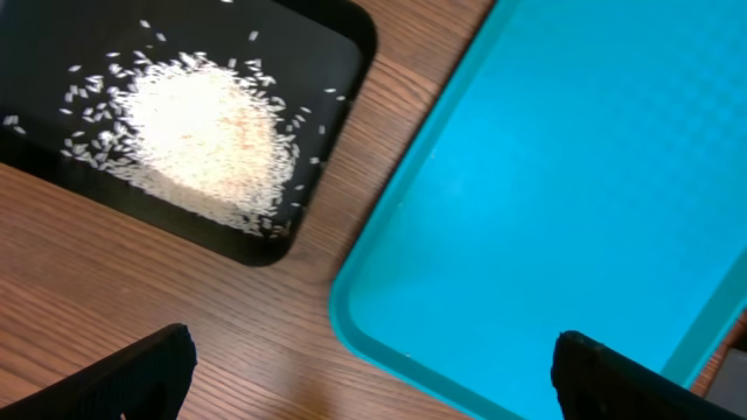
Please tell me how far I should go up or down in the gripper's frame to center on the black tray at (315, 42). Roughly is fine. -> Up 6 cm
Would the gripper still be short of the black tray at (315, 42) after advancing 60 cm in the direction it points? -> Nope
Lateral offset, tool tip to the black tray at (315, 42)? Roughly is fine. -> Left 4 cm
